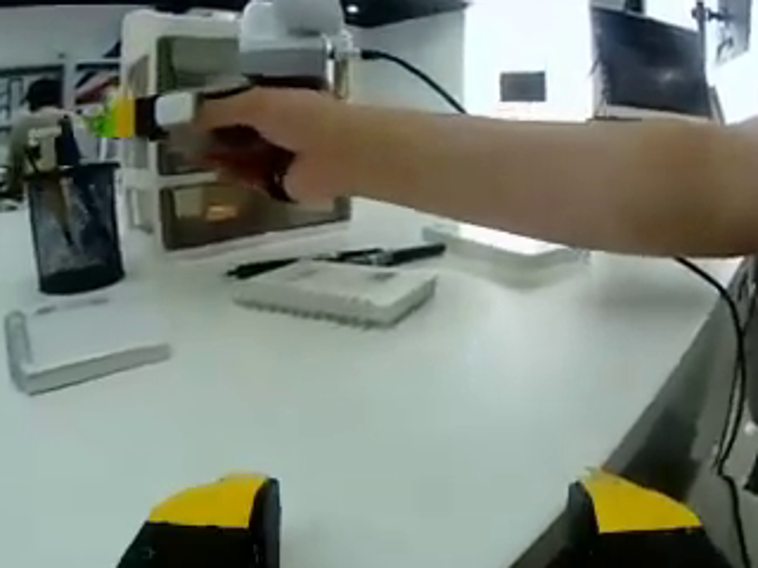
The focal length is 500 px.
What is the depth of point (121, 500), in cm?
12.4
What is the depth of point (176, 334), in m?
0.26
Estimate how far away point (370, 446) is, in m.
0.17
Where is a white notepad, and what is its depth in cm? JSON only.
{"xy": [349, 294], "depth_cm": 29.7}
